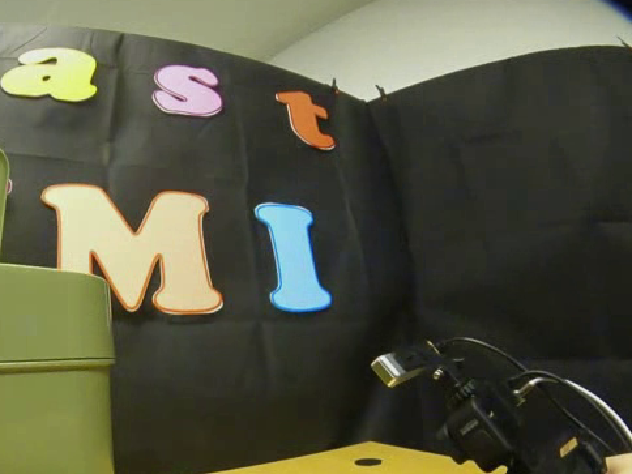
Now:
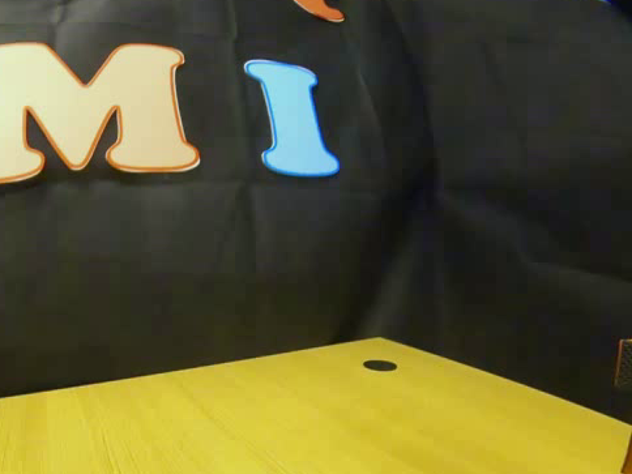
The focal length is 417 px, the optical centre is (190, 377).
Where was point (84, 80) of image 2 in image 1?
[133, 227]
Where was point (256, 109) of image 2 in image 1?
[265, 252]
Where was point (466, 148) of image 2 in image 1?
[438, 268]
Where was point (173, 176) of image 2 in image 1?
[203, 317]
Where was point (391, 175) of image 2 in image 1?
[373, 300]
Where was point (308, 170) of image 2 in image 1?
[306, 306]
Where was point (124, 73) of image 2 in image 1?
[164, 222]
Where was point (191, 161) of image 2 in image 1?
[216, 304]
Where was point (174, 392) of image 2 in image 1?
out of view
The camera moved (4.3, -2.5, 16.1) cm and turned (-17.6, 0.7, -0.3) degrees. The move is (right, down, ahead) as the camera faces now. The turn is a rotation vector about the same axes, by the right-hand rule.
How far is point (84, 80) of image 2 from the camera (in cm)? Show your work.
Match in image 1: (133, 227)
Lens distortion: too large to triangulate
Depth ≈ 44.9 cm
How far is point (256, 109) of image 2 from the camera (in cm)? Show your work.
Match in image 1: (265, 252)
Lens distortion: too large to triangulate
Depth ≈ 55.9 cm
